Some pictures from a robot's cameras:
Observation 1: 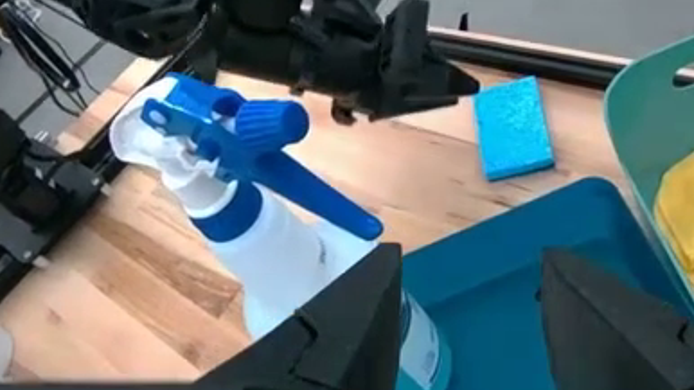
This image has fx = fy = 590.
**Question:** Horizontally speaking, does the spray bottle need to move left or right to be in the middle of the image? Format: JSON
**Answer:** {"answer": "right"}

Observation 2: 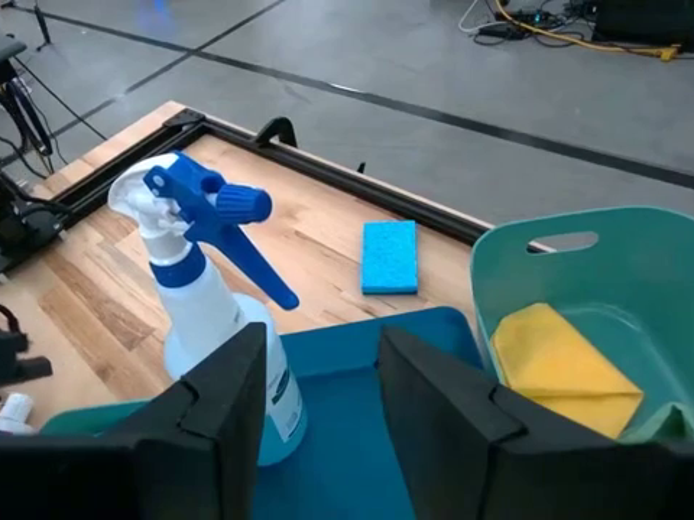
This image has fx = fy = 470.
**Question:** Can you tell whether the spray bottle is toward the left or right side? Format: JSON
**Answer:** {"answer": "left"}

